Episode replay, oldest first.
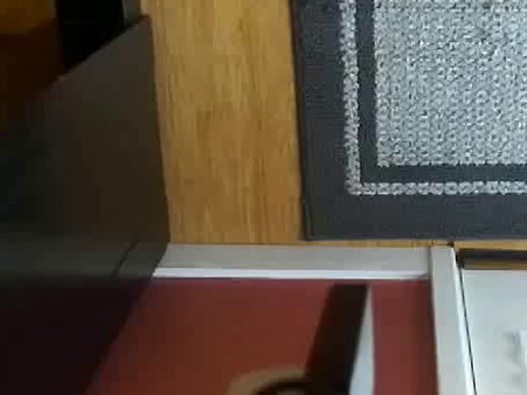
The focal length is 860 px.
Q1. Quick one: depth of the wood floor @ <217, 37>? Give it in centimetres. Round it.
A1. approx. 133cm

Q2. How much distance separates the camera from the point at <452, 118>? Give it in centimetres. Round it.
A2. approx. 130cm

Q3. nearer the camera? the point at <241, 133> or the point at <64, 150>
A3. the point at <64, 150>

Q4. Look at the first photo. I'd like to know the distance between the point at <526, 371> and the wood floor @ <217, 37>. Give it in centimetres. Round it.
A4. approx. 67cm

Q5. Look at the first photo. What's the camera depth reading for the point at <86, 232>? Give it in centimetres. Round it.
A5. approx. 109cm

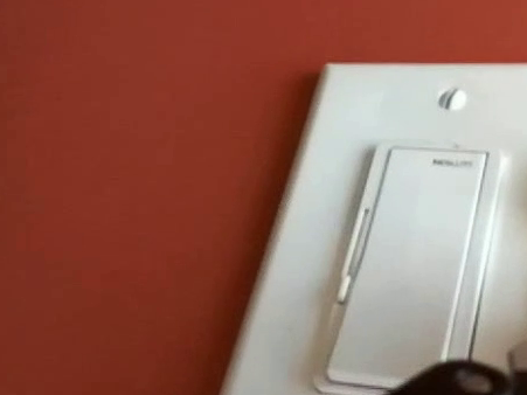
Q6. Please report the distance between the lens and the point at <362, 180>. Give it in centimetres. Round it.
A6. approx. 20cm

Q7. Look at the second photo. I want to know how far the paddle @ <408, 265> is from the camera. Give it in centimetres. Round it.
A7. approx. 18cm

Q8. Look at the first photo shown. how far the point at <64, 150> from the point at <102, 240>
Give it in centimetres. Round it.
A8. approx. 17cm

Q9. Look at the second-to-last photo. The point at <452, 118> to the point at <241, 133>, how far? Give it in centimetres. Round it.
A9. approx. 33cm

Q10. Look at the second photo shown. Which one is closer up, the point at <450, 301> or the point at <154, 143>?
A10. the point at <450, 301>

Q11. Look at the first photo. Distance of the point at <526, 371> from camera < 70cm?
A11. no

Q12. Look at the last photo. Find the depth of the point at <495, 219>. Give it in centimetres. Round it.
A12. approx. 18cm

